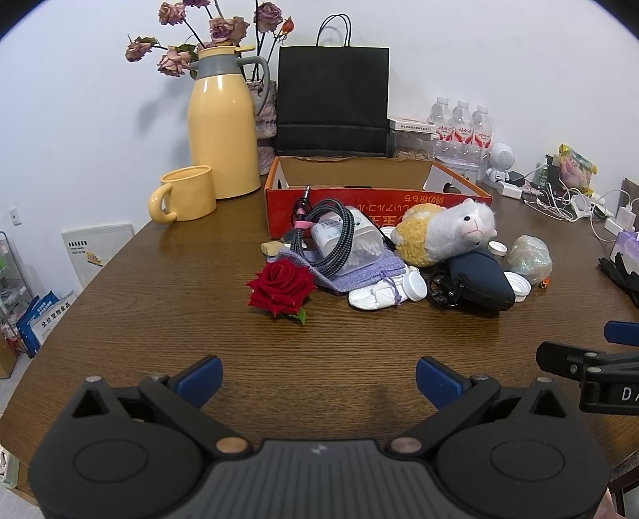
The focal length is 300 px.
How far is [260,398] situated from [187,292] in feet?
0.541

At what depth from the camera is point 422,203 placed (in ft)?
1.243

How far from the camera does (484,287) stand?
10.04 inches

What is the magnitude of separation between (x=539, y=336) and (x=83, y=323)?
0.499m

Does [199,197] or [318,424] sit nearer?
[318,424]

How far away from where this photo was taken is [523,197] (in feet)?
2.053

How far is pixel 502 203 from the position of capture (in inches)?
23.22

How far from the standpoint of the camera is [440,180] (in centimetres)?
52.4

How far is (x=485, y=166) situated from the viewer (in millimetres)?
705

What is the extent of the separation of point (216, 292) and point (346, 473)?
11.13 inches

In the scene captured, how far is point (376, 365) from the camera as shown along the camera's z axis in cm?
22.8

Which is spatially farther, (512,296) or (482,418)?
(512,296)

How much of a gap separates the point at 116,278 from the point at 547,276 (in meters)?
0.563

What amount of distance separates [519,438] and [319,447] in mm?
49

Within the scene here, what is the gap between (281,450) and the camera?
58 mm

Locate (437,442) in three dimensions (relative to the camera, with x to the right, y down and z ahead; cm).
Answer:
(2.8, 3.7, 6.1)

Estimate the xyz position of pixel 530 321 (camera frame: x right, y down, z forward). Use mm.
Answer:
(230, 36, 263)

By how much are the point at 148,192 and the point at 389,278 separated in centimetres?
87.6

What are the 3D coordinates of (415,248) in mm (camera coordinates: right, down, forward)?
(105, -44, 313)

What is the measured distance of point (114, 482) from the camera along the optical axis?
0.039 m

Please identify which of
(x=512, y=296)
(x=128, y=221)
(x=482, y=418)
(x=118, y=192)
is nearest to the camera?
(x=482, y=418)

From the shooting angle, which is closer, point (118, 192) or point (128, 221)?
point (118, 192)

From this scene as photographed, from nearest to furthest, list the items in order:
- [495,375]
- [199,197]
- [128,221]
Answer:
1. [495,375]
2. [199,197]
3. [128,221]
